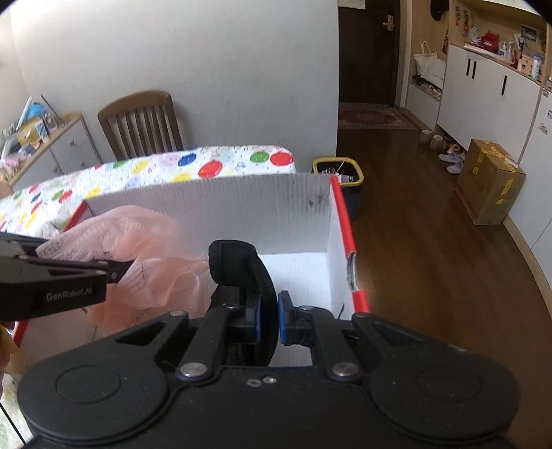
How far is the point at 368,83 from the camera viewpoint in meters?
2.21

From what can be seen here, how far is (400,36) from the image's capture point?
175.1 cm

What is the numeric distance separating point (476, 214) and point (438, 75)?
1425mm

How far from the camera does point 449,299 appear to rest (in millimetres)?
928

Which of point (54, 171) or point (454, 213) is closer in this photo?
point (54, 171)

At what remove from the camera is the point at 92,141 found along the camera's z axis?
104.6 centimetres

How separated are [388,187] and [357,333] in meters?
1.59

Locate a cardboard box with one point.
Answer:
(490,180)

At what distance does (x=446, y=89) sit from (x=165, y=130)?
207.4 centimetres

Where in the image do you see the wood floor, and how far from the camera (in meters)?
(431, 242), 1.154 meters

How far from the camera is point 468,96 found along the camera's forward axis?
4.048 ft

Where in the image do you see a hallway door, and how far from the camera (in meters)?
(367, 52), 1.958 meters

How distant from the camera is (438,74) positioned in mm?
1600

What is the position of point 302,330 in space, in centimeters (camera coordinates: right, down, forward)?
(1.3, 3.9, 10.0)

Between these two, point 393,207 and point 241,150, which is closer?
point 241,150

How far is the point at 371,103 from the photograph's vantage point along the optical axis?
93.96 inches

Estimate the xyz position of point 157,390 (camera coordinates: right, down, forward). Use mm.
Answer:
(-27, 37, 49)

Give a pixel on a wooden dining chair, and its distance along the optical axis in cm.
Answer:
(140, 122), 101.3 cm

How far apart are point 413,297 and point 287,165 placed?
0.91 metres

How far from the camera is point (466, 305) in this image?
890 mm

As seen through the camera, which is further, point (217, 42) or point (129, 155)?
point (129, 155)
